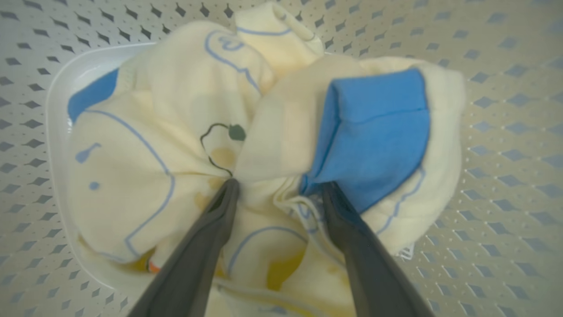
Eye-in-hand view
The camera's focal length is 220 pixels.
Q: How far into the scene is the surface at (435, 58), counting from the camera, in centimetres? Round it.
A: Estimated at 19 centimetres.
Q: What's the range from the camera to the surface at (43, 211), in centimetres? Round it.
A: The depth is 14 centimetres.
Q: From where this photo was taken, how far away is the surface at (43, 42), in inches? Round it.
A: It's 4 inches away.
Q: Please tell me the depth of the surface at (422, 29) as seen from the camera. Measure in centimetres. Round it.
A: The camera is 18 centimetres from the surface at (422, 29).
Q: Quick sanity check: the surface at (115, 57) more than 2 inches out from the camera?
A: yes
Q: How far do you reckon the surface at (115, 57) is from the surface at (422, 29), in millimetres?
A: It comes to 233 millimetres.
